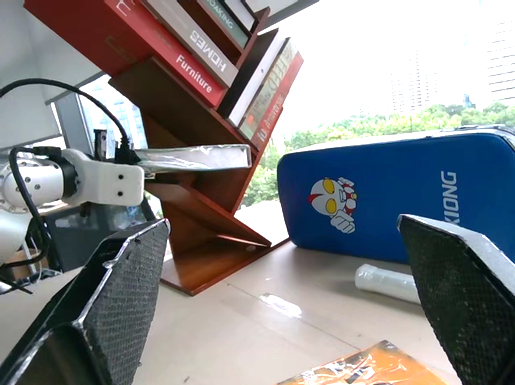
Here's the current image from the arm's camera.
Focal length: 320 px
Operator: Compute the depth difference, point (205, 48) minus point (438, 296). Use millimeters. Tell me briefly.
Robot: About 335 mm further away.
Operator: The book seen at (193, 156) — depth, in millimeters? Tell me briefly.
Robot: 405 mm from the camera.
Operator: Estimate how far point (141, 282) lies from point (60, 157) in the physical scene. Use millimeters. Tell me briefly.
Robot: 305 mm or so.
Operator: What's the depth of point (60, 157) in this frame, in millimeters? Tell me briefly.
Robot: About 327 mm.
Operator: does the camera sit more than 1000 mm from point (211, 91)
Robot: No.
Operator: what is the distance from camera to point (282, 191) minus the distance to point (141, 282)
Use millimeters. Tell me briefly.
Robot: About 435 mm further away.
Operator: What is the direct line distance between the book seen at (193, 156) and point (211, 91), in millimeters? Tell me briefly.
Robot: Just about 94 mm.
